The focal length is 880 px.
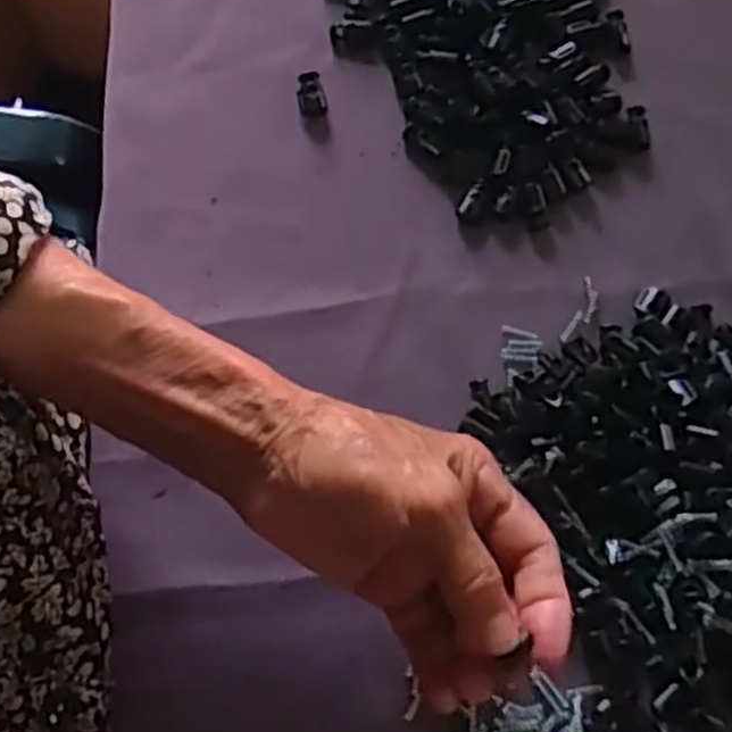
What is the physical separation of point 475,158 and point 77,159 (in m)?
0.196

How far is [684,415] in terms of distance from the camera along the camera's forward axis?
0.382 m

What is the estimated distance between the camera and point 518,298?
1.323 ft

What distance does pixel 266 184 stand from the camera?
40.7 cm

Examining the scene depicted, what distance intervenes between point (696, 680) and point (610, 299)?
0.162m

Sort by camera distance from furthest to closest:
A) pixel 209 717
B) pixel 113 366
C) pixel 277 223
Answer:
pixel 277 223 > pixel 209 717 > pixel 113 366

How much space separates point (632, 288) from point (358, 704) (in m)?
0.217

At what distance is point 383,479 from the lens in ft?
0.950

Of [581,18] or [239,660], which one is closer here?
[239,660]

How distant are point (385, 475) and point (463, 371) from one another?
0.113 m

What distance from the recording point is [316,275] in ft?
1.301

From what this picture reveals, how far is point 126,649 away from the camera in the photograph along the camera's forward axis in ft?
1.169

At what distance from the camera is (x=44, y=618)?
1.042 feet

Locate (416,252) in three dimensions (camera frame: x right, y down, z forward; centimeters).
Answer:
(2.3, -5.3, 40.3)

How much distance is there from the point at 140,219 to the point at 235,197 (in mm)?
45

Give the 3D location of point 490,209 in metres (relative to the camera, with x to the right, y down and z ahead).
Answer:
(0.057, -0.073, 0.407)

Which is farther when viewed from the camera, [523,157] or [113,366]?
[523,157]

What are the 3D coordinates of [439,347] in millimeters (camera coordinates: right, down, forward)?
(32, -9, 395)

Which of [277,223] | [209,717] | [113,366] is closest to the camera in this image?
[113,366]

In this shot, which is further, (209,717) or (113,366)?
(209,717)

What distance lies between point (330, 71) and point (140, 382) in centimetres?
19.8

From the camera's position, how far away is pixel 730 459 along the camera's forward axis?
14.76 inches

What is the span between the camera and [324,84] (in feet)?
1.362
